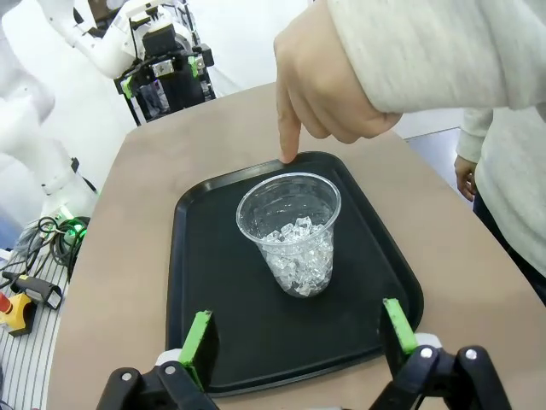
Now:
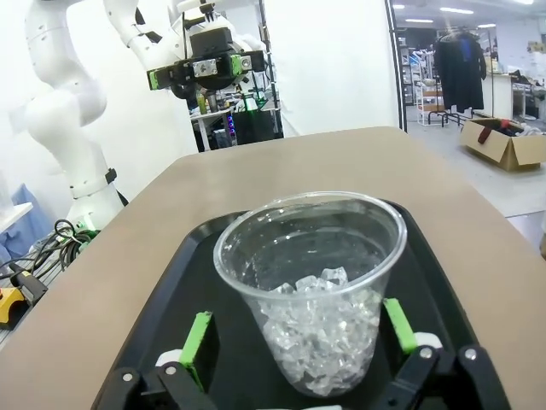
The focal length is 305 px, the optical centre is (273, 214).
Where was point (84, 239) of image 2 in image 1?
[67, 228]
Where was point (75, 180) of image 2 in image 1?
[45, 178]
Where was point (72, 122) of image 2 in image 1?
[33, 126]
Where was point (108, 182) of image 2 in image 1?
[75, 171]
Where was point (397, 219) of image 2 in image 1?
[334, 186]
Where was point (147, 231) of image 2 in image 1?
[135, 208]
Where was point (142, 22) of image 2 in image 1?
[81, 20]
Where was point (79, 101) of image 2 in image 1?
[35, 106]
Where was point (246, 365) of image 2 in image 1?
[256, 286]
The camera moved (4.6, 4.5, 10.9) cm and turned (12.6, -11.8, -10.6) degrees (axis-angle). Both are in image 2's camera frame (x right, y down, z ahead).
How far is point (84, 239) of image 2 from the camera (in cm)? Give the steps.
In image 1: (67, 228)
Lens distortion: too large to triangulate
Depth: about 59.2 cm
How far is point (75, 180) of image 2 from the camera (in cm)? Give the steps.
In image 1: (45, 178)
Lens distortion: too large to triangulate
Depth: about 59.2 cm
